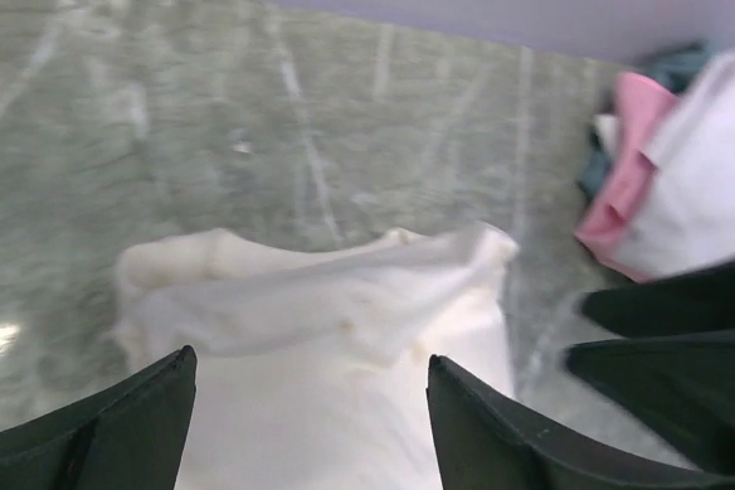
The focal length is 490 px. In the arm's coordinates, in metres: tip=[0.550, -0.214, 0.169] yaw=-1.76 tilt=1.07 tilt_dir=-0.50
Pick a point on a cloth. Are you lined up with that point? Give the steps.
Cloth: pixel (643, 101)
Spot straight below the gripper: (191, 360)
Gap right in the image ≈ 0.365 m
Gap up in the image ≈ 0.227 m
Image right, in the arm's axes = (cos(yaw), sin(yaw)) = (cos(-1.76), sin(-1.76)) = (-0.188, -0.982)
Image up, in the arm's axes = (-sin(yaw), cos(yaw)) = (0.982, -0.188)
Move = gap right × image right + gap up × image up = 0.365 × (-0.188, -0.982) + 0.227 × (0.982, -0.188) = (0.154, -0.401) m
Goal = tip + move = (0.550, -0.214) + (0.154, -0.401) = (0.704, -0.615) m
Length of the move = √(0.154² + (-0.401)²) = 0.430 m
Lined up (within 0.02 m)? 0.430 ≥ 0.02, so no
